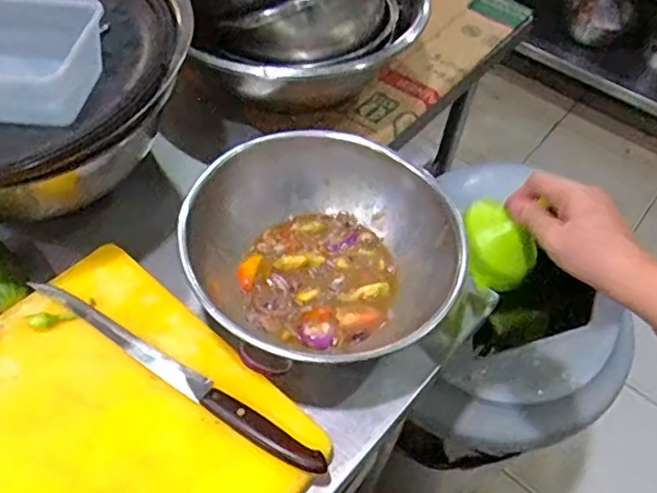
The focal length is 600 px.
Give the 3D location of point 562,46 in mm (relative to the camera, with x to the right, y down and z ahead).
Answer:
(1003, -854, 2559)

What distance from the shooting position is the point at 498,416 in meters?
0.834

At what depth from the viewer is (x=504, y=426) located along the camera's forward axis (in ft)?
2.742

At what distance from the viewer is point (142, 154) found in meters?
0.683

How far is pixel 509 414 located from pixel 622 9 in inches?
77.30

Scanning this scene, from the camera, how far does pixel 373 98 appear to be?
90.6 centimetres

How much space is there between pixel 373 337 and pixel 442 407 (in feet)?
1.071

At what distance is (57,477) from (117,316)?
0.481 feet

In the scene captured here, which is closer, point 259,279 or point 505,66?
point 259,279

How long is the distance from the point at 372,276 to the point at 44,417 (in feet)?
1.077

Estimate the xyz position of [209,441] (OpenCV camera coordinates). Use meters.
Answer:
(-0.101, 0.165, 0.504)

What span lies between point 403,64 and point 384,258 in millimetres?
455

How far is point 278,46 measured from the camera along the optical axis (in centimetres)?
78.9

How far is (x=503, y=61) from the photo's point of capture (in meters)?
2.626

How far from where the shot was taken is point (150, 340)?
546 millimetres

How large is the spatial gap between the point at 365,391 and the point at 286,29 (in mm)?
481

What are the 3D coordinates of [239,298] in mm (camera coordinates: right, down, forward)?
(-88, 52, 588)

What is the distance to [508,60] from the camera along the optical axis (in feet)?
8.422

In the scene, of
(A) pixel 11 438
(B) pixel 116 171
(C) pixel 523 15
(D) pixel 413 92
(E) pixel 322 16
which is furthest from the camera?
(C) pixel 523 15

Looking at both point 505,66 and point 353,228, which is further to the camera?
point 505,66

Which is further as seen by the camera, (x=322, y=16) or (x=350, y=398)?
(x=322, y=16)

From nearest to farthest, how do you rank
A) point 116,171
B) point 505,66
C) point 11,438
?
point 11,438, point 116,171, point 505,66

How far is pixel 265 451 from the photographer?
492mm
